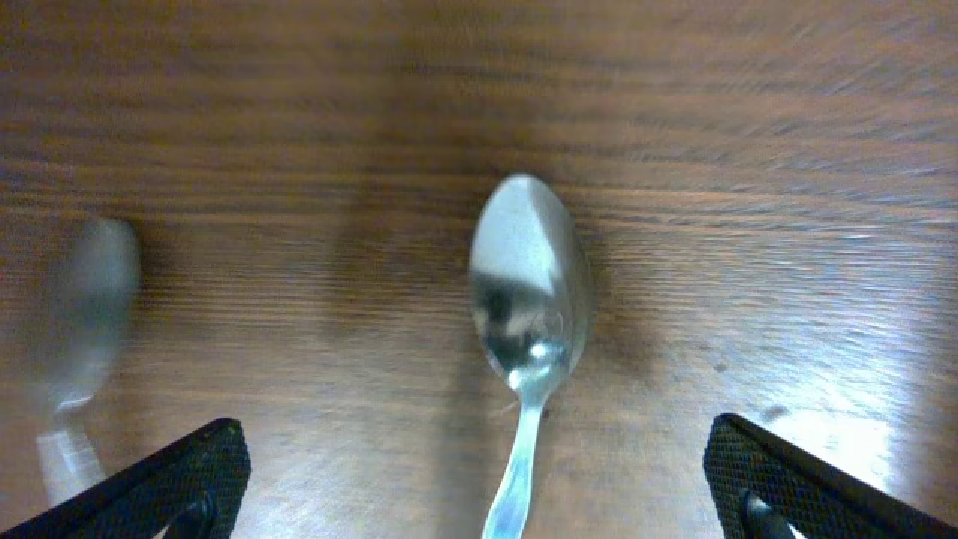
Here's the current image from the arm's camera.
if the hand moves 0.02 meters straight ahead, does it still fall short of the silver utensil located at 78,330 Yes.
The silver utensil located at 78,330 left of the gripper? Yes.
